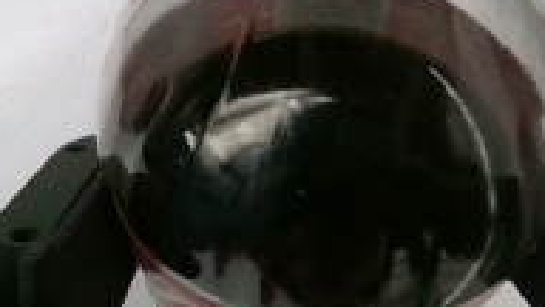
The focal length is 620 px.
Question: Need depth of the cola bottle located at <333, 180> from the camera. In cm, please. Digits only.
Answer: 6.8

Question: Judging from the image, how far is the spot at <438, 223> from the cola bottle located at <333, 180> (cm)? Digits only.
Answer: 1.4

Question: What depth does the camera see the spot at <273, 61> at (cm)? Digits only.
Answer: 6.7

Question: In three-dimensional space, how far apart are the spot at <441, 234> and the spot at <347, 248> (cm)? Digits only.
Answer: 1.1

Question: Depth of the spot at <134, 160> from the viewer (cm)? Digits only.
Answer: 7.8

